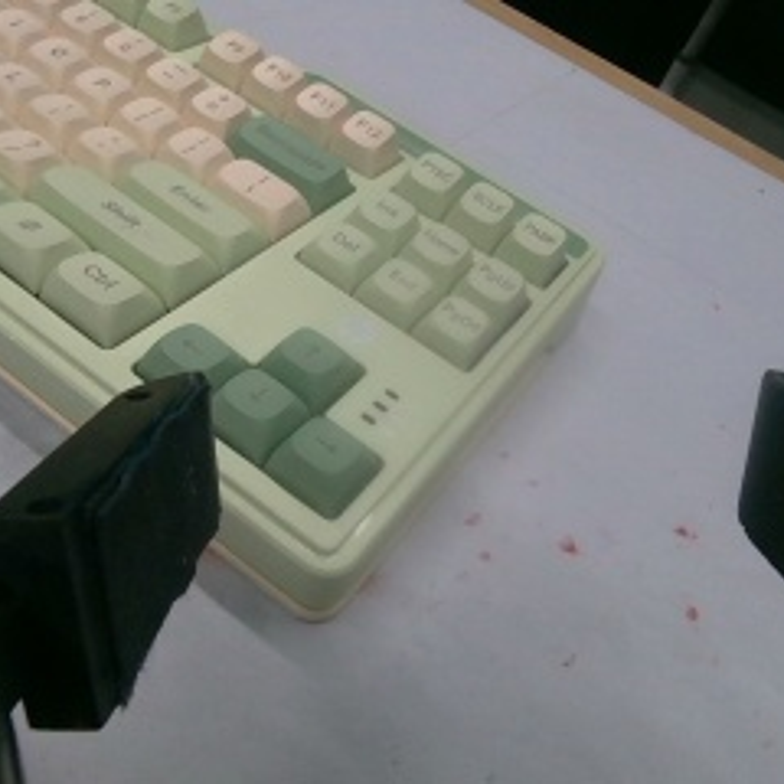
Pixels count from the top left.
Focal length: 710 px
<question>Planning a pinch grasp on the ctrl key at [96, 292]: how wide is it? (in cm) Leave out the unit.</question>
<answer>2.2</answer>
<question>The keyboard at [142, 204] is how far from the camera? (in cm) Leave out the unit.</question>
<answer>18.8</answer>
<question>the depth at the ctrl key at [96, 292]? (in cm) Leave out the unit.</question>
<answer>16.0</answer>
